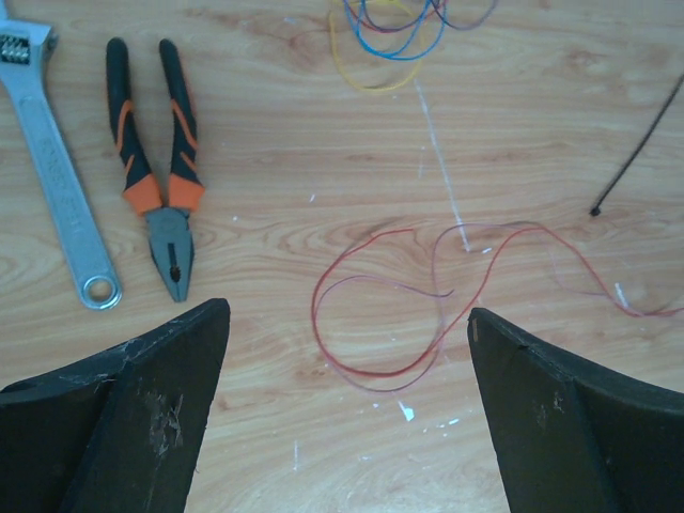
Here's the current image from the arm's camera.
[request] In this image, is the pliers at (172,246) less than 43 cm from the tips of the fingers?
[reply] Yes.
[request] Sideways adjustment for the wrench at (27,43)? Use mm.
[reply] To line the gripper up with the wrench at (27,43), it needs to move 231 mm to the left.
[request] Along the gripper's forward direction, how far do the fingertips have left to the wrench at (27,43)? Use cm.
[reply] The approach-axis offset between the TCP and the wrench at (27,43) is 21.7 cm.
